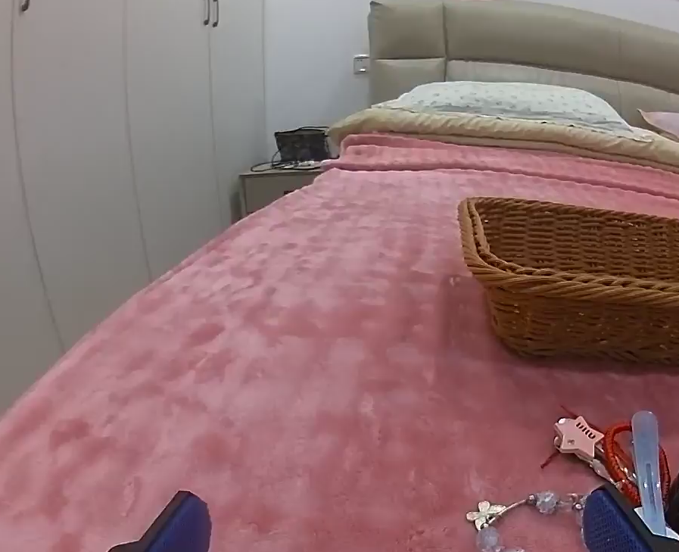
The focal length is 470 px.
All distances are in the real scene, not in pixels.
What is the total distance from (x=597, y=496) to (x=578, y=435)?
0.098 metres

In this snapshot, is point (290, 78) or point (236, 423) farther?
point (290, 78)

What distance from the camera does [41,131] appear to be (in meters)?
0.903

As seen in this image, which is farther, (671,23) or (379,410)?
(671,23)

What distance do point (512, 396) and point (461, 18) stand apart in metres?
1.748

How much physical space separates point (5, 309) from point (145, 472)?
3.046ft

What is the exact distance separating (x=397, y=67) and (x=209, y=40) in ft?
2.341

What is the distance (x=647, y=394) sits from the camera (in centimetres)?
21.2

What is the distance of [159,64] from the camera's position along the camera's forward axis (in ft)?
4.253

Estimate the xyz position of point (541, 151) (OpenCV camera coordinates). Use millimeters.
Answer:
(509, -343, 1110)

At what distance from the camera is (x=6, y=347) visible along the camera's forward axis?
837mm

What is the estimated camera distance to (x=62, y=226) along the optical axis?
1.011 m

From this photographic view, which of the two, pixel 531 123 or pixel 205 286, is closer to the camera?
pixel 205 286

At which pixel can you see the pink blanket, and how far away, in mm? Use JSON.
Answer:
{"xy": [249, 355], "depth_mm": 276}

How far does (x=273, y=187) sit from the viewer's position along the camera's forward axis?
1795 mm

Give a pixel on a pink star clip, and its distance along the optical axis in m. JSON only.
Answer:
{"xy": [578, 436], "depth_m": 0.176}

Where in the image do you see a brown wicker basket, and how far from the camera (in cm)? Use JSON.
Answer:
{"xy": [640, 286], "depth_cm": 20.5}

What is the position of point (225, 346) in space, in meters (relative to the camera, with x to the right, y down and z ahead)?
(-0.073, 0.043, 0.289)

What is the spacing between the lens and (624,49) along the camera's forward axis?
1.407 m

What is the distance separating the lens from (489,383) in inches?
9.24

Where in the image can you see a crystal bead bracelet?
(506,522)
